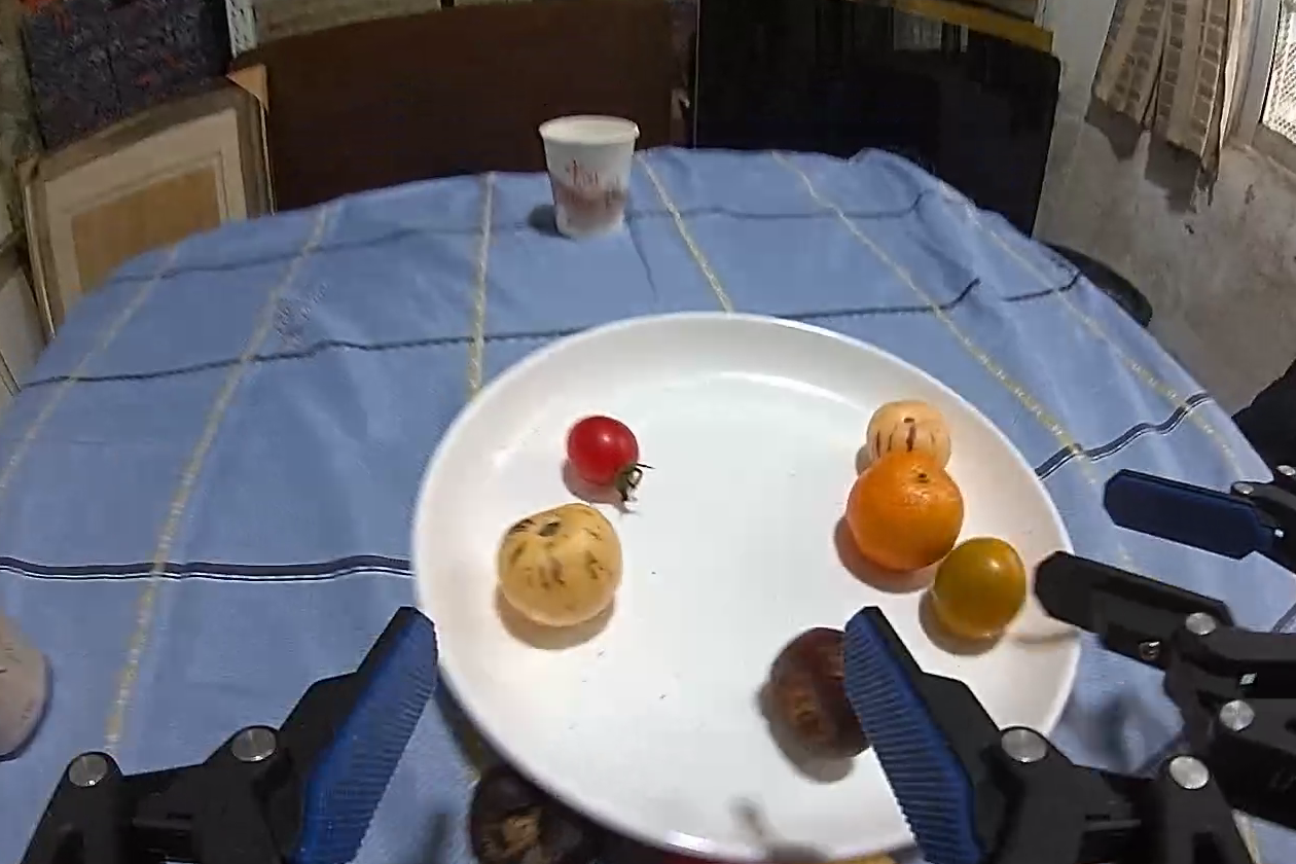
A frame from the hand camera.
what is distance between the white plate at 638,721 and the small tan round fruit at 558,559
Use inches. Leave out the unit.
2.3
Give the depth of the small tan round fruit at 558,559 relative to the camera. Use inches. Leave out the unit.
7.6
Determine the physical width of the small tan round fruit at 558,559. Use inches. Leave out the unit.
1.6
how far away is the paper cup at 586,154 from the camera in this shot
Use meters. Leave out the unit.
0.413
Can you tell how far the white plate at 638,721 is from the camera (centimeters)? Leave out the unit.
19.0
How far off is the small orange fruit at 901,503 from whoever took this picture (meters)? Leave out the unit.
0.219
